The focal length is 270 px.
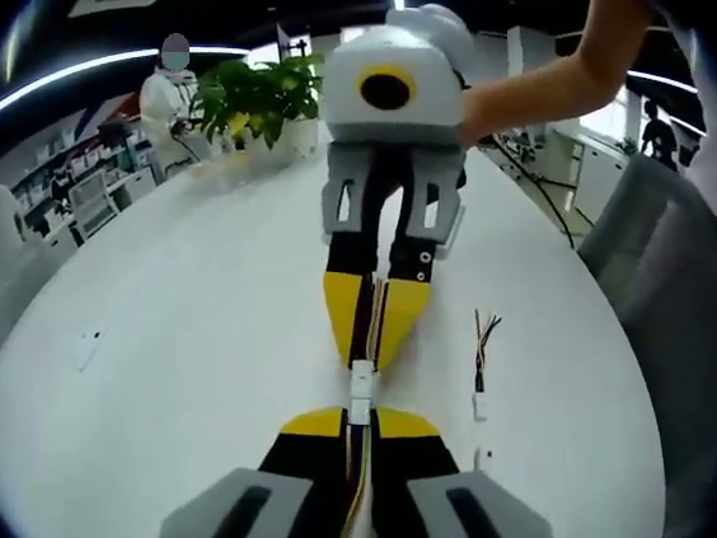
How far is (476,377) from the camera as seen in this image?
161 millimetres

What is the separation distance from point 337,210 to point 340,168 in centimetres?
2.8

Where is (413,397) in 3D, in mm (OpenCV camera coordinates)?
(35, 81, 155)

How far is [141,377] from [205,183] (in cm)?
54.5

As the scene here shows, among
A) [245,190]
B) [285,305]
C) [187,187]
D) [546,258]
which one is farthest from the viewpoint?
[187,187]

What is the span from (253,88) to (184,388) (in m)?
0.584

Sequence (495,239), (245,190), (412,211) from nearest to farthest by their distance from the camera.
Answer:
(412,211), (495,239), (245,190)

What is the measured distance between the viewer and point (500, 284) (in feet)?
0.761

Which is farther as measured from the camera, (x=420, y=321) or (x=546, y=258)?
(x=546, y=258)

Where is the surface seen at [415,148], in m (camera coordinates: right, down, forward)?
(0.033, -0.073, 0.147)

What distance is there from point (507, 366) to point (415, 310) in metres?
0.099

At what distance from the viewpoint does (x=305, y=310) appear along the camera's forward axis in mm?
227

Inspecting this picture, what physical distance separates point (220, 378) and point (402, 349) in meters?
0.140

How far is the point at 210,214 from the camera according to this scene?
17.56 inches

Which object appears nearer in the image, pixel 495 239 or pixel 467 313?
pixel 467 313

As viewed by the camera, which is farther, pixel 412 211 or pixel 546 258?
pixel 546 258

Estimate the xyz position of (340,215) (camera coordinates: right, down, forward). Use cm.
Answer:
(-1.0, -3.0, 15.0)

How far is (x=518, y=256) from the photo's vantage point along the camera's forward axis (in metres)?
0.266

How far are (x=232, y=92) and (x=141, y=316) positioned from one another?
19.68 inches

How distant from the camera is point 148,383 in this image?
0.165 metres

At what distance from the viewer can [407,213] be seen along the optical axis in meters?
0.143

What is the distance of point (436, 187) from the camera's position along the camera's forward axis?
0.142m

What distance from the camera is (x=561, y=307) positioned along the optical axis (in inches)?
7.83
